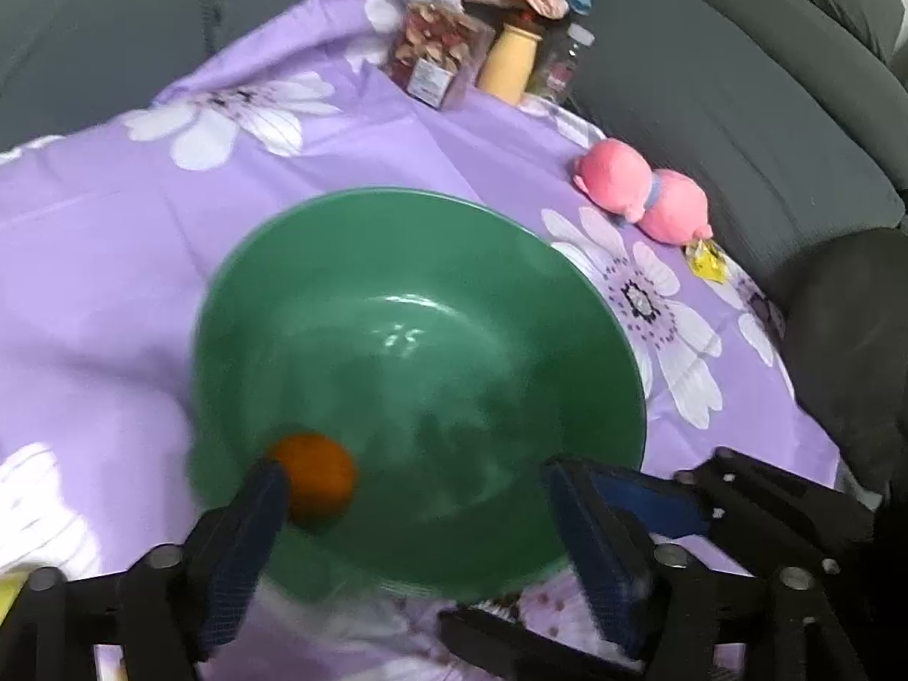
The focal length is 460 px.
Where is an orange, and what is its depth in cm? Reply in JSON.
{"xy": [314, 482], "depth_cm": 18.6}
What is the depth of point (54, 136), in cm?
32.5
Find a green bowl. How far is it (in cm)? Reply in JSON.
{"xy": [500, 250], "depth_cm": 26.3}
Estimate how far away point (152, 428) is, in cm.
18.1
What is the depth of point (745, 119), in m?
0.495
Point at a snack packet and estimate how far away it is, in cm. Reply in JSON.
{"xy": [432, 55], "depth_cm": 45.6}
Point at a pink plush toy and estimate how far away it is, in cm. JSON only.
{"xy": [642, 198], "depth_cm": 46.5}
